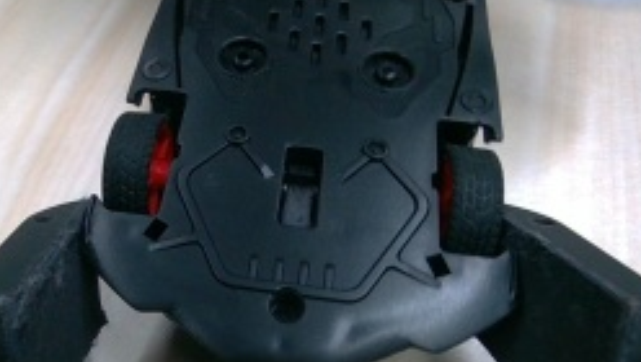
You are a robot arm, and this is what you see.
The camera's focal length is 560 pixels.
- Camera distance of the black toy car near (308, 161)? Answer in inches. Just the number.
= 3.4
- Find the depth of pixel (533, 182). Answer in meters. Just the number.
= 0.136
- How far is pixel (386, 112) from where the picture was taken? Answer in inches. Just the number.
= 3.5
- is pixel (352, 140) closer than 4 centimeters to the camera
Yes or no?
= no
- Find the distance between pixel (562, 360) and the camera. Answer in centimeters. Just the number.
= 7.7
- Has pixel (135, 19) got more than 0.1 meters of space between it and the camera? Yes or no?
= yes
